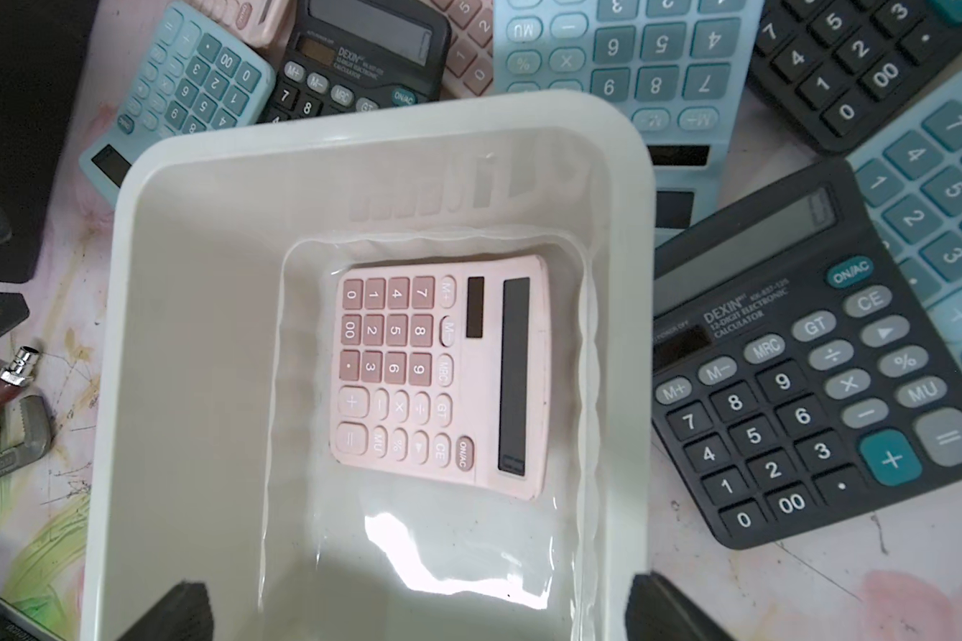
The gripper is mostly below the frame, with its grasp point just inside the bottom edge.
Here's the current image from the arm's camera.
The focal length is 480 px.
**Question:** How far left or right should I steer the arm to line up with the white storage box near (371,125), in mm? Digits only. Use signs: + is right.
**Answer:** -17

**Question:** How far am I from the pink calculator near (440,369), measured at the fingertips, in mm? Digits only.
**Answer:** 191

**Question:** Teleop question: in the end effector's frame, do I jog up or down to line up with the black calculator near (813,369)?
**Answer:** down

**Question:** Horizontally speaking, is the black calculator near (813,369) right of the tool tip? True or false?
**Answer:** true

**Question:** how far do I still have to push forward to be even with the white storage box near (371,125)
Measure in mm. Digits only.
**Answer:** 124

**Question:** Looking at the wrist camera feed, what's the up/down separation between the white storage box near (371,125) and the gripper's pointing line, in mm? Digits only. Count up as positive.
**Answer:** +71

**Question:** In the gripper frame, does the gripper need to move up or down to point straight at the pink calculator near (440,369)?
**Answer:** down

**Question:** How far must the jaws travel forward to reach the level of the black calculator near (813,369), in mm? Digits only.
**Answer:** 132

